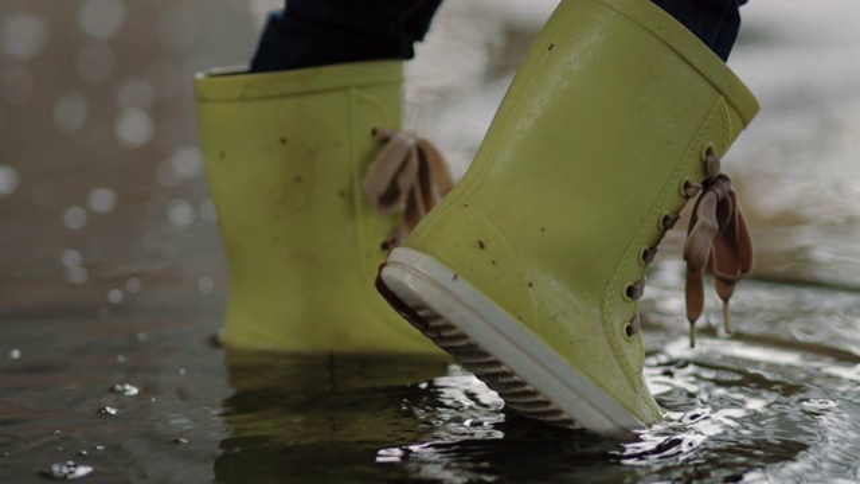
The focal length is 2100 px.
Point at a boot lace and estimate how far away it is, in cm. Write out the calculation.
Location: (707, 245)
Endpoints: (690, 344), (719, 157)
Span in the image = sqrt((719 - 690)^2 + (344 - 157)^2) = 189 px
Actual span: about 10.3 cm
Distance = focal length * actual span / span in the image = 2100 * 10.3 / 189 = 114.4 cm
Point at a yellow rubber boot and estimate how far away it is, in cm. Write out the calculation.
Location: (303, 205)
Endpoints: (286, 73), (321, 350)
Span in the image = sqrt((321 - 286)^2 + (350 - 73)^2) = 279 px
Actual span: about 17.0 cm
Distance = focal length * actual span / span in the image = 2100 * 17.0 / 279 = 128.0 cm
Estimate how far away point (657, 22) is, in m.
1.087
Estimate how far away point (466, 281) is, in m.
1.076
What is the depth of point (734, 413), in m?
1.133
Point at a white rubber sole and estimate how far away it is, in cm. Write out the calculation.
Location: (497, 347)
Endpoints: (384, 264), (629, 436)
Span in the image = sqrt((629 - 384)^2 + (436 - 264)^2) = 299 px
Actual span: about 15.2 cm
Distance = focal length * actual span / span in the image = 2100 * 15.2 / 299 = 106.8 cm
